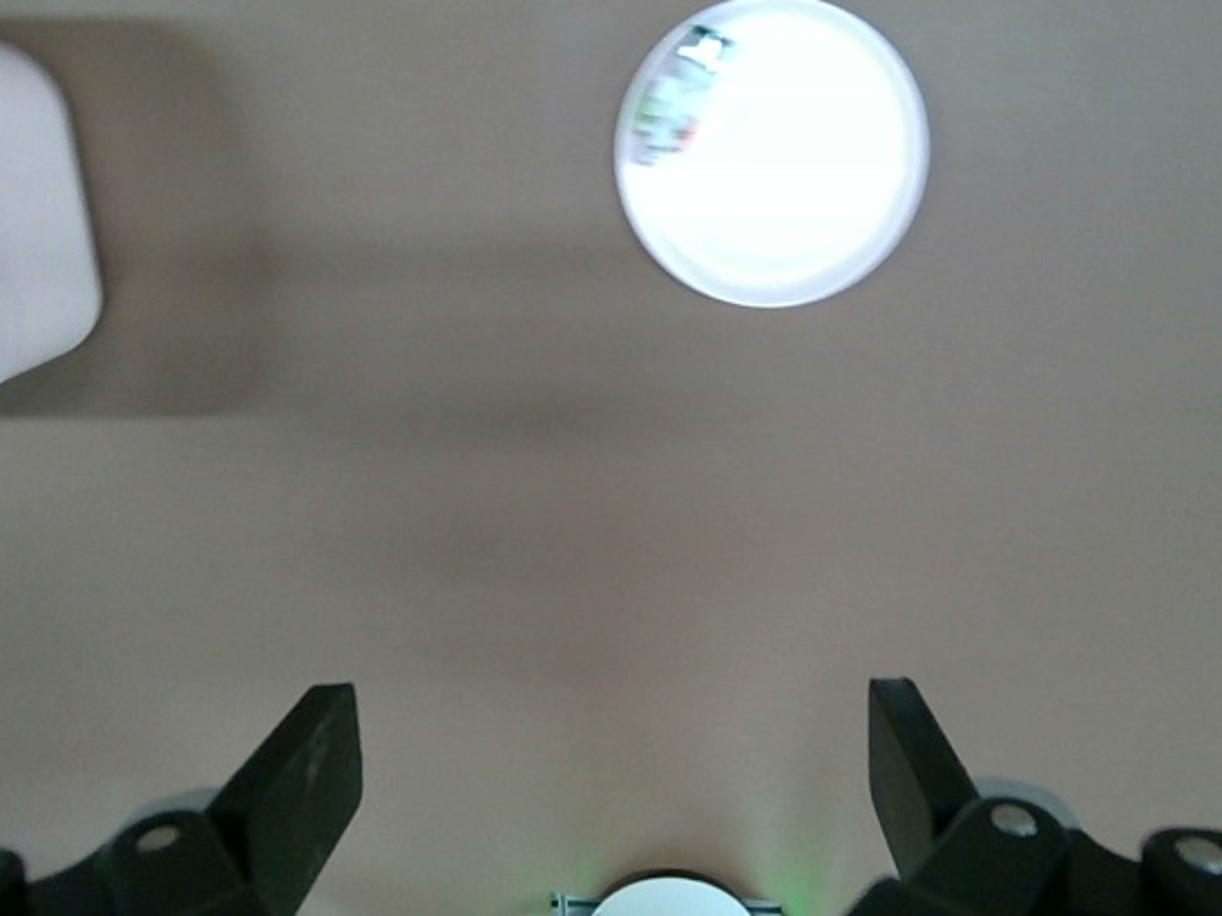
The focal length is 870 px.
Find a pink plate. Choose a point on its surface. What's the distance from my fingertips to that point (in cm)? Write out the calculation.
Where the fingertips would meet: at (613, 698), depth ≈ 16.4 cm
Pink plate: at (771, 150), depth ≈ 53.6 cm
Ahead = object depth - fingertip depth = 53.6 - 16.4 = 37.2 cm
Right of the fingertips ≈ 7.3 cm
Down from the fingertips ≈ -20.4 cm
Distance = √(ahead² + right² + down²) = √(37.2² + 7.3² + (-20.4)²) = 43.0 cm
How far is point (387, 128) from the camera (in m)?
0.541
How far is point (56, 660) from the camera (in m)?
0.654
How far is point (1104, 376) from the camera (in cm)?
56.8
